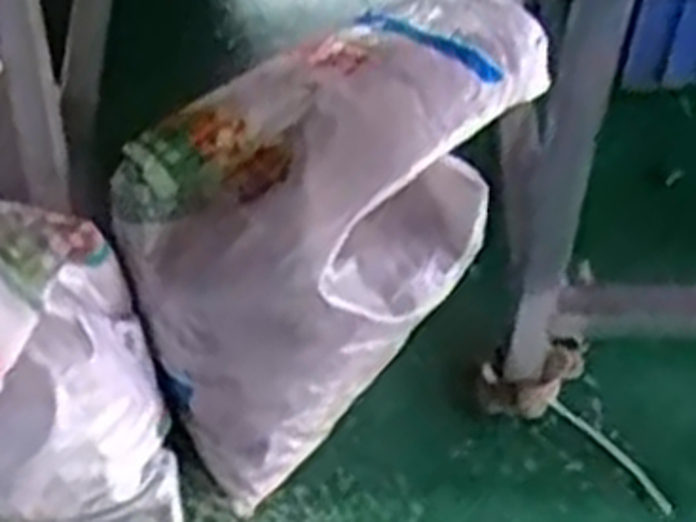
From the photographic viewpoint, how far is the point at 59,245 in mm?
1413

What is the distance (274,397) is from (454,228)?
254 millimetres

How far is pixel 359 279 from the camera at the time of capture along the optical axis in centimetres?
145.5

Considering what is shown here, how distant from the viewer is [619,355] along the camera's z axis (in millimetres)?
1650

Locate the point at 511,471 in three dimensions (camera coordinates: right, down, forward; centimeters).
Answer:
(17.7, 22.9, 160.4)

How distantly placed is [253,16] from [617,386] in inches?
32.56

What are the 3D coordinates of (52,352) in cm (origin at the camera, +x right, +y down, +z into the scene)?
(-28.0, 8.6, 137.8)

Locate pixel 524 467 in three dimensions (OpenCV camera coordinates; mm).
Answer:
(192, 225, 1606)

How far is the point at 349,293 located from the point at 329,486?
24.9 centimetres

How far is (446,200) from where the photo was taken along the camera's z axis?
5.021 ft

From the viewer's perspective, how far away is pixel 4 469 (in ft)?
4.695

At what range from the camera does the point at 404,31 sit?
1673 mm

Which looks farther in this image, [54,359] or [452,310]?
[452,310]

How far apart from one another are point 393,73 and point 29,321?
0.496 meters

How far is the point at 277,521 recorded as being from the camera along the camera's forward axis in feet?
4.956

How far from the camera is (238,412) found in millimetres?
1499

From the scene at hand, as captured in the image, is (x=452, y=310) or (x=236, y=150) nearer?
(x=236, y=150)

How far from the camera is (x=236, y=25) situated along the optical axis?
2129mm

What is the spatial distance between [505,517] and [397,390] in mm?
184

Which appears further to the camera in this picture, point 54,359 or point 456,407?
point 456,407

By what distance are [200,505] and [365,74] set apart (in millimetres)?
495
